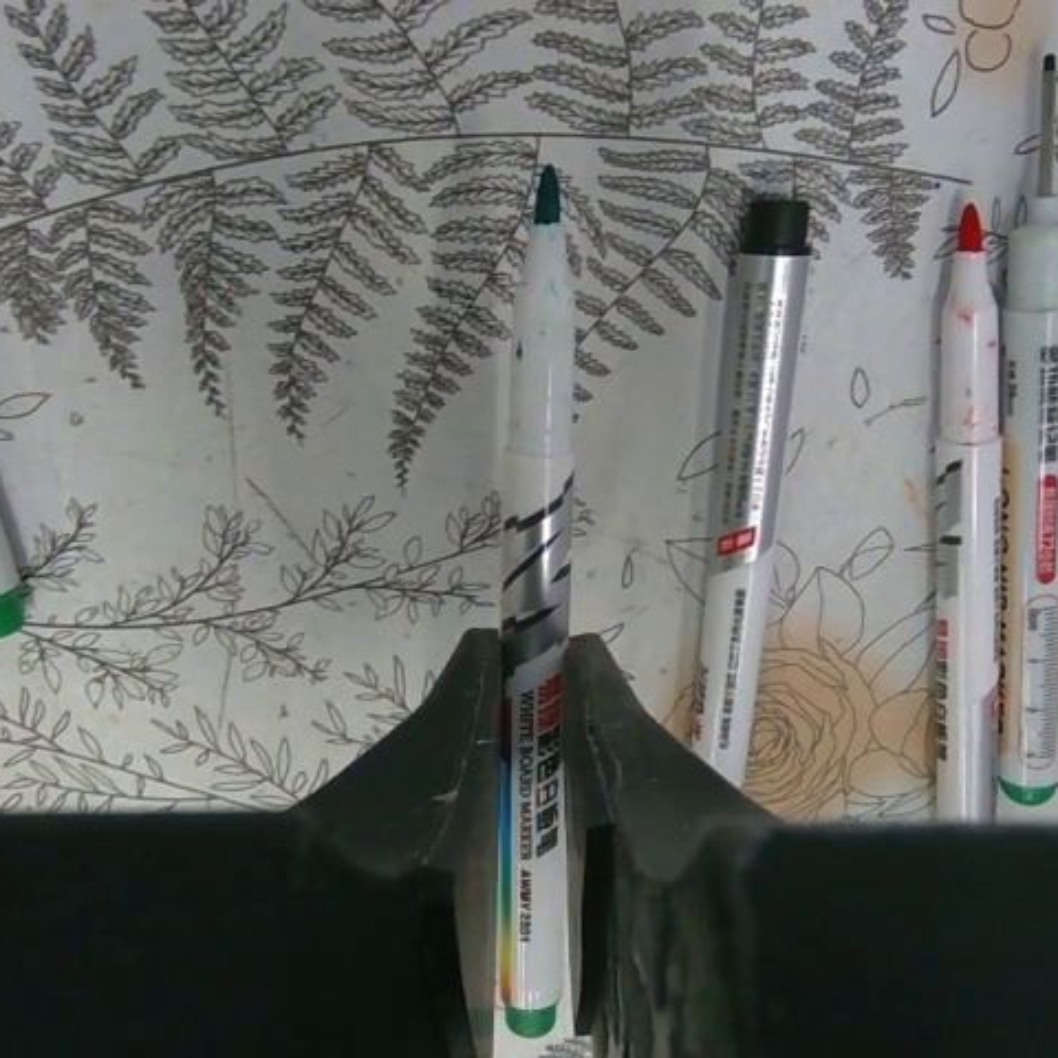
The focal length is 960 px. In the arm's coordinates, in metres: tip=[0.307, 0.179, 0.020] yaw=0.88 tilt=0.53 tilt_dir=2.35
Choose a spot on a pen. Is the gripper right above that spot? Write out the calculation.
Pen: at (776, 254)
Going straight down, the gripper lands at: (532, 612)
Gap right in the image ≈ 0.035 m
Gap up in the image ≈ 0.060 m
Image right, in the arm's axes = (cos(yaw), sin(yaw)) = (cos(0.88), sin(0.88)) = (0.637, 0.771)
Image up, in the arm's axes = (-sin(yaw), cos(yaw)) = (-0.771, 0.637)
Move = gap right × image right + gap up × image up = 0.035 × (0.637, 0.771) + 0.060 × (-0.771, 0.637) = (-0.024, 0.065) m
Target = tip + move = (0.307, 0.179) + (-0.024, 0.065) = (0.283, 0.244) m
Distance to move = √((-0.024)² + 0.065²) = 0.069 m
Lined up (within 0.02 m)? 0.069 ≥ 0.02, so no
